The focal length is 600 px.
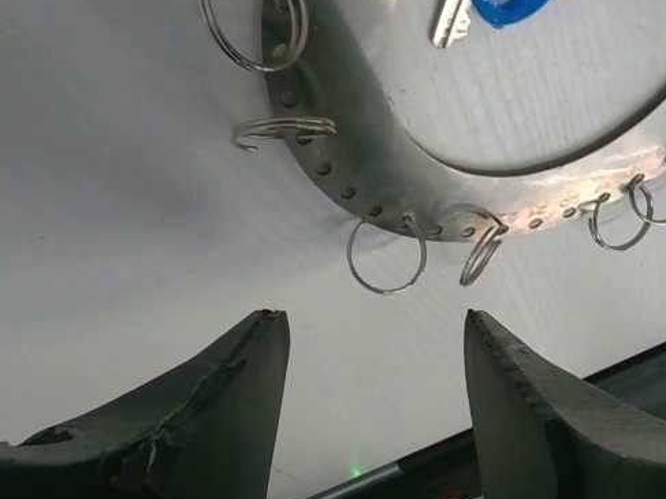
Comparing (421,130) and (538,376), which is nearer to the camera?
(538,376)

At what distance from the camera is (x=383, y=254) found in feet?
0.618

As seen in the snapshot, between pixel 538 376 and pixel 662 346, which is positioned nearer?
pixel 538 376

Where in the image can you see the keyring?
(307, 127)

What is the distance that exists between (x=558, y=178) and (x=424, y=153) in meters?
0.047

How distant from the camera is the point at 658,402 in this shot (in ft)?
1.157

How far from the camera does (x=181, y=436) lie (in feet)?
0.247

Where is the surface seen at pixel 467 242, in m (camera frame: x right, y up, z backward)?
(0.044, 0.002, -0.192)

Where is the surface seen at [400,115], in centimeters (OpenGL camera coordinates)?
(1.7, 3.3, -14.8)

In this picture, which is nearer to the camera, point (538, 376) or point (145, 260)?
point (538, 376)

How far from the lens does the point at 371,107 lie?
0.472 ft

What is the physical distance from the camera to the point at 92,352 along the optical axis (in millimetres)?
196

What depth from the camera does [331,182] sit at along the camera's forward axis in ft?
0.520

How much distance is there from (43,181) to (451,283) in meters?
0.130

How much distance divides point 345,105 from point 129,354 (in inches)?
4.52

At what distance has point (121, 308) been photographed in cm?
18.3

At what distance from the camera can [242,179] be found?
0.505 ft

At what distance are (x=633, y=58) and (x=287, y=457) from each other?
0.231 meters
